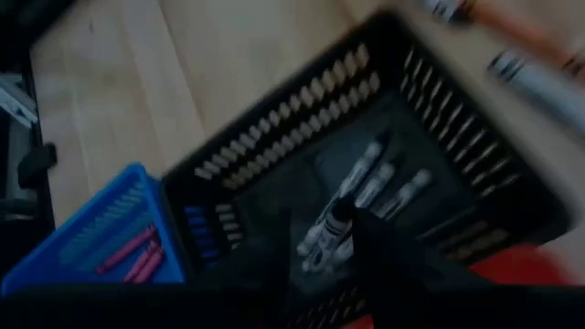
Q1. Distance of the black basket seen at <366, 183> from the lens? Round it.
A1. approx. 17 centimetres

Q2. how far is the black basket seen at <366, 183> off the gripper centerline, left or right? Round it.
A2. right by 3 centimetres

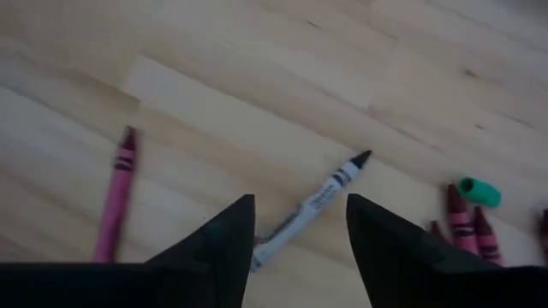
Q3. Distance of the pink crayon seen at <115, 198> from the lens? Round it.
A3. approx. 14 centimetres

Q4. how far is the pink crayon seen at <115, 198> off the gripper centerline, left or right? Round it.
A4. left by 9 centimetres

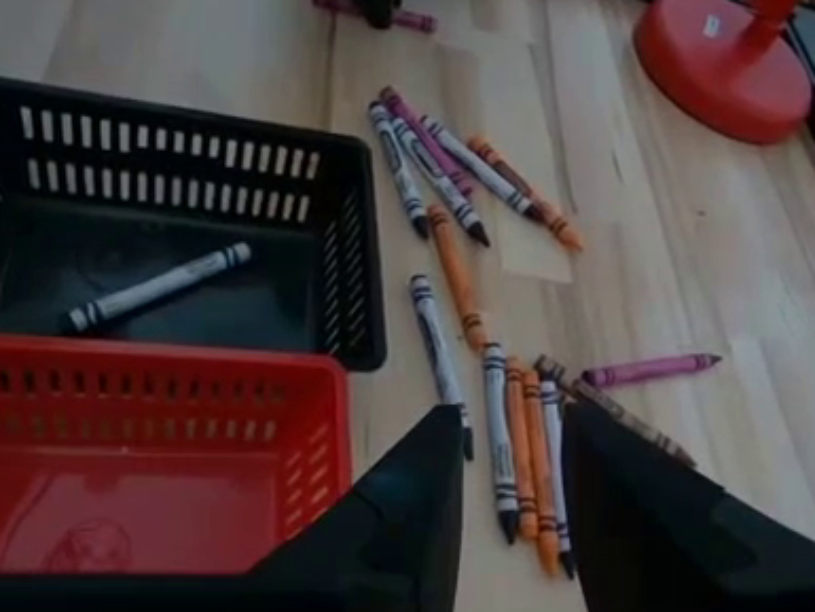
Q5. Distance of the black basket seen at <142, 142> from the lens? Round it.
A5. approx. 28 centimetres

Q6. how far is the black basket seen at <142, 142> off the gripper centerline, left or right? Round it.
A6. left by 13 centimetres

